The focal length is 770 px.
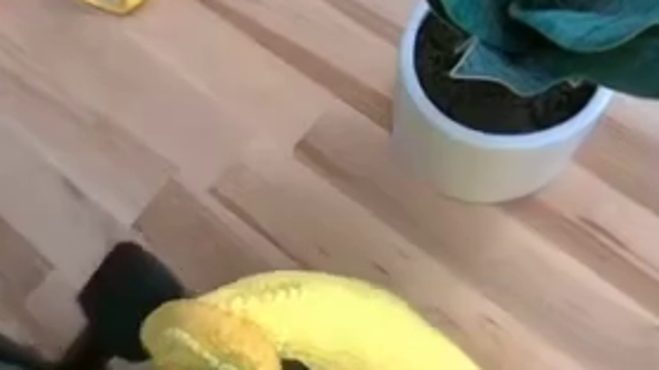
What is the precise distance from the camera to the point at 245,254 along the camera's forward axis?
428 mm

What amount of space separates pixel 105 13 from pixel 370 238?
0.739 feet

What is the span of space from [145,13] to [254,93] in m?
0.094

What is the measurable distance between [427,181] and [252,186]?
0.097 m

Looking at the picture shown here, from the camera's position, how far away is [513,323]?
41.1 centimetres

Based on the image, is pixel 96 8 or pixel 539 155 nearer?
pixel 539 155

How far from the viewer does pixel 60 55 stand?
0.480m

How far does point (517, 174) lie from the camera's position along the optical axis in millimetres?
402

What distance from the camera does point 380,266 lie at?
424 millimetres

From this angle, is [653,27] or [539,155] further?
[539,155]

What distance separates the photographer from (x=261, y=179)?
17.50 inches

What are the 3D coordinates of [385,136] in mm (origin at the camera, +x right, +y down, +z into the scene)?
(29, -27, 452)

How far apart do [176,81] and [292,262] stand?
13.6 centimetres

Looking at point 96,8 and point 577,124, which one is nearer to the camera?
point 577,124

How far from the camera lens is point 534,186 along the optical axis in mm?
425

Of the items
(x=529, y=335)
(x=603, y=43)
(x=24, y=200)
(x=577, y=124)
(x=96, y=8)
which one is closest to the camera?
(x=603, y=43)

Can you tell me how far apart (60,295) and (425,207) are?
0.695ft

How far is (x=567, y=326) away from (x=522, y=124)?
10.9cm

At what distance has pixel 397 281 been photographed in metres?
0.421

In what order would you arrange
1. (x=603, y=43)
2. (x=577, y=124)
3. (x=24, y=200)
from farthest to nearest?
(x=24, y=200) > (x=577, y=124) > (x=603, y=43)

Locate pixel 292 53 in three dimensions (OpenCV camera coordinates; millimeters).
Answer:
(-24, -78, 474)

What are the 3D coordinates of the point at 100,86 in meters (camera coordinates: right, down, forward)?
(-0.143, -0.062, 0.470)

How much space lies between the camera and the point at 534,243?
427 mm
